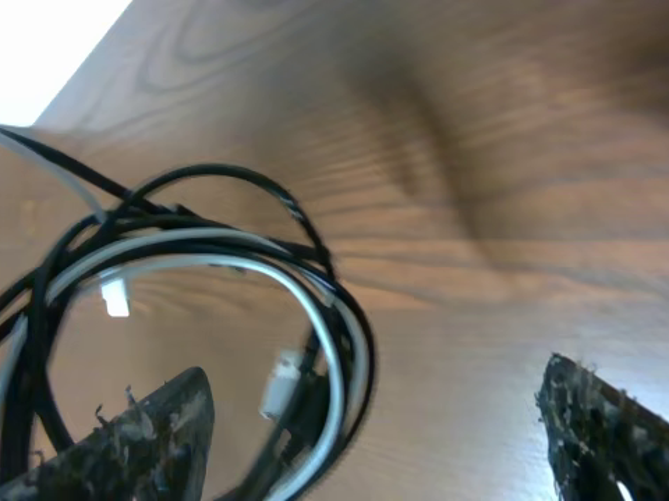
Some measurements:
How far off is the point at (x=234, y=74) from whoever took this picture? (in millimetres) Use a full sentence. Along the camera's viewing axis, the point at (x=234, y=74) is 369 millimetres out.
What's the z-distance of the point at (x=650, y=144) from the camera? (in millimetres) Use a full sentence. The camera sees the point at (x=650, y=144) at a depth of 165 millimetres.
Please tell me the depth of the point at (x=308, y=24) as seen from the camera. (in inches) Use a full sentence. The z-distance from the camera to the point at (x=308, y=24) is 12.0 inches.
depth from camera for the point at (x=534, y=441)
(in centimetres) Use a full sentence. The camera sees the point at (x=534, y=441) at a depth of 20.0 centimetres.
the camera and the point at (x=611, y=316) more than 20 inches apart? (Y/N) N
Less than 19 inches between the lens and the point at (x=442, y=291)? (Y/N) Y
